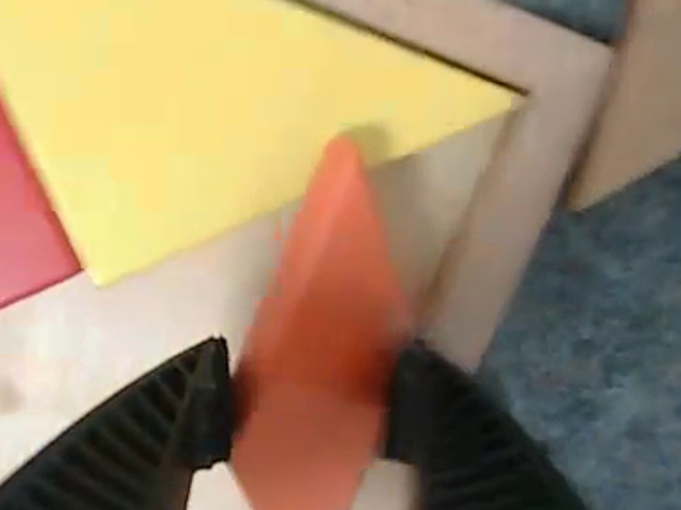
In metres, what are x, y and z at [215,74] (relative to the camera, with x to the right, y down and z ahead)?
(-0.018, -0.027, 0.117)

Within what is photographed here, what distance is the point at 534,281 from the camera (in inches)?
5.20

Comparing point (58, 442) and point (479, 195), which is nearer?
point (58, 442)

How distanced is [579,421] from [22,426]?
0.301 feet

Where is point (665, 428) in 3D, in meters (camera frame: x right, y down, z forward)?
(0.052, 0.028, 0.138)

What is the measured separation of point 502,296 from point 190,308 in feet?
0.16

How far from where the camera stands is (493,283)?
0.13 meters

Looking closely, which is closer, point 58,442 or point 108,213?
point 58,442

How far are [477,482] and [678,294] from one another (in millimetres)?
55

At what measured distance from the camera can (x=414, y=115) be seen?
4.71 inches

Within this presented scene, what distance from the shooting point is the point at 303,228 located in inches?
4.64

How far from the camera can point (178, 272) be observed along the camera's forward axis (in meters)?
0.13

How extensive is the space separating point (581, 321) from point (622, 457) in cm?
2.4

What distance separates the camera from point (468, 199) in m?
0.13

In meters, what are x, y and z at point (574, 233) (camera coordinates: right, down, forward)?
(0.036, -0.003, 0.131)

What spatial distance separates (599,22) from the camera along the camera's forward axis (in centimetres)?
12.4

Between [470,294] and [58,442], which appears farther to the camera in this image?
[470,294]

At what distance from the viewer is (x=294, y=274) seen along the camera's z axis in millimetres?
118

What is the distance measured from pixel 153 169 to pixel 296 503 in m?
0.06

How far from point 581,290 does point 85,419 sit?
78 mm

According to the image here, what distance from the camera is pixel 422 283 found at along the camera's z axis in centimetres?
13.0
